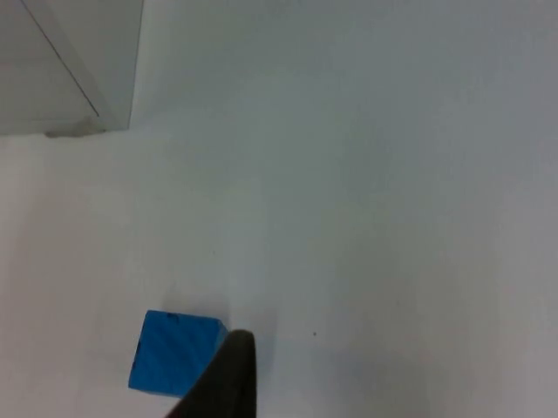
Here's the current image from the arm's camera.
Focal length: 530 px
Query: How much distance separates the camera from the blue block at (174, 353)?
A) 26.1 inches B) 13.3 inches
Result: B
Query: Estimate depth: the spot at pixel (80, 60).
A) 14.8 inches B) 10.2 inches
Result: A
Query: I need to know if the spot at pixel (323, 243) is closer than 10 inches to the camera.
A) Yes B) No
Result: B
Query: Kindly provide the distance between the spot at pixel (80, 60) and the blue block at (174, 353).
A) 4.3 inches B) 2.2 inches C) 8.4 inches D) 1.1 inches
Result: C
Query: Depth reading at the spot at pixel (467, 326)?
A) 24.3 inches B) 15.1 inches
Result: B
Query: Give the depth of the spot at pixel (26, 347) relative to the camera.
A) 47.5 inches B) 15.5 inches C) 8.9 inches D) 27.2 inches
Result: B
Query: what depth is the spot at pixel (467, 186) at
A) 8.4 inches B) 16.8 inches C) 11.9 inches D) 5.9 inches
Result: B
